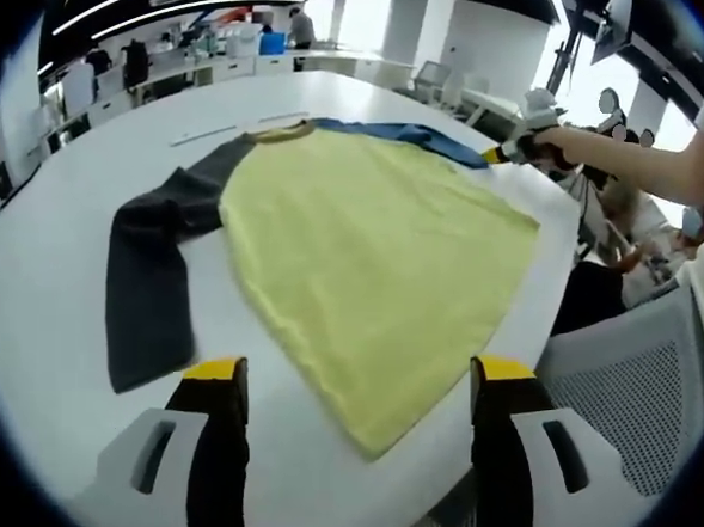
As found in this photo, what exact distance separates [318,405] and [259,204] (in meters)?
0.203

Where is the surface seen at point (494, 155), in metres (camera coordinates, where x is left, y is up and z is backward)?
(-0.264, 0.197, -0.386)

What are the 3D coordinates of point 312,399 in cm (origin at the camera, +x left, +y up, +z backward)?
(2.5, -8.8, -14.5)

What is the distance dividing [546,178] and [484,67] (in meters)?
4.550

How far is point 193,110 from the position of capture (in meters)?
0.466

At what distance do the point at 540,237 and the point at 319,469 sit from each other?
38.9cm

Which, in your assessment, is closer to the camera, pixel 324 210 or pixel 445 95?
pixel 324 210

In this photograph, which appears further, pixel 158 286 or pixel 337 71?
pixel 337 71

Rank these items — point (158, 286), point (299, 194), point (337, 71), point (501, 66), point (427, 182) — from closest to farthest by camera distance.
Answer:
point (158, 286) < point (299, 194) < point (427, 182) < point (337, 71) < point (501, 66)

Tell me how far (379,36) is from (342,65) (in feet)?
6.656

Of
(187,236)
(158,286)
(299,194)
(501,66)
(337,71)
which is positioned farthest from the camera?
(501,66)

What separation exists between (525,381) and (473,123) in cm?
235.2

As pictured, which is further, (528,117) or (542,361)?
(528,117)

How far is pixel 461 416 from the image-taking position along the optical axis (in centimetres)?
14.4

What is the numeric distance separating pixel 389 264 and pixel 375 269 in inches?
0.55

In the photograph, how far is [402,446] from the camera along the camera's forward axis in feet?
0.425

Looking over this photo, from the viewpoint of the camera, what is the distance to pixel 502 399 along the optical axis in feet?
0.233

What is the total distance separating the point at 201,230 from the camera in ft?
0.727

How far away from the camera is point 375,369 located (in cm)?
16.3

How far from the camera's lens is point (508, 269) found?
0.802 feet

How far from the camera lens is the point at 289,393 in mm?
145

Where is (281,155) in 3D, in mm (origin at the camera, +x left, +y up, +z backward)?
(101, 151, -327)

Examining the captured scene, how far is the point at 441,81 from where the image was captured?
2.497m
